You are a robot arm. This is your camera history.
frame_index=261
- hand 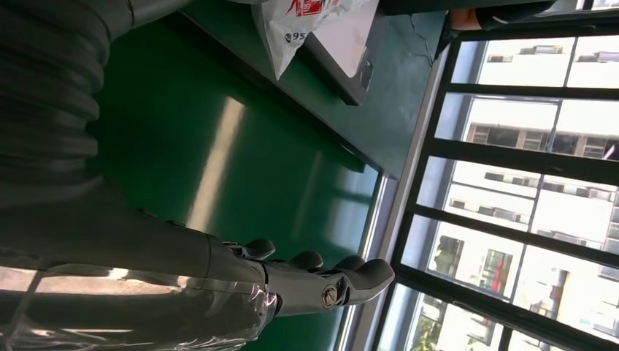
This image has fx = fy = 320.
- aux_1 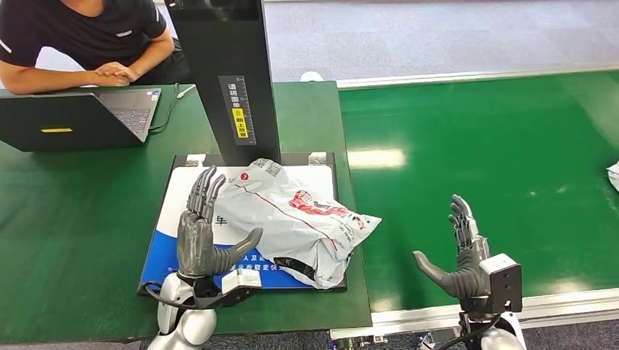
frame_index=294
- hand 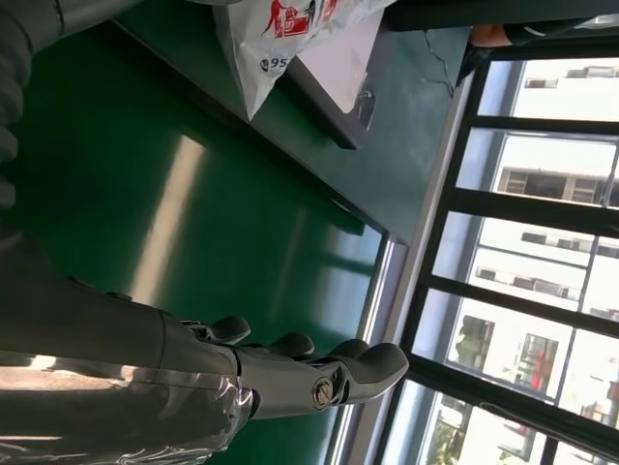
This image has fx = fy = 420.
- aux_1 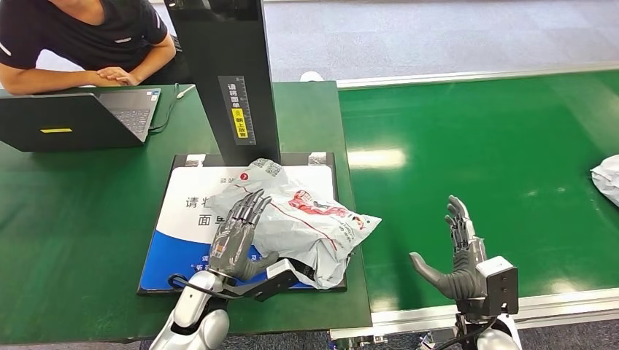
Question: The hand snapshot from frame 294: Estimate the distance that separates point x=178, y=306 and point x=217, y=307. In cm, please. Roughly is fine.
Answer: 5 cm

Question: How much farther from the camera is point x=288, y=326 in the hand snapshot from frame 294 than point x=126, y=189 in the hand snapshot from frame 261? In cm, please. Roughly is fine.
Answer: 26 cm

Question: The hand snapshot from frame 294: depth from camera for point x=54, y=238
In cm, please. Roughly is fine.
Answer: 28 cm

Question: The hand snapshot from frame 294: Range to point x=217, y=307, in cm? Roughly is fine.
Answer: 43 cm

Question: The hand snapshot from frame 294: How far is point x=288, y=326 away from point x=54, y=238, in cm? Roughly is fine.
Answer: 33 cm

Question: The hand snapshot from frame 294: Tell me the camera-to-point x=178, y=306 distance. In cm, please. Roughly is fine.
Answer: 39 cm

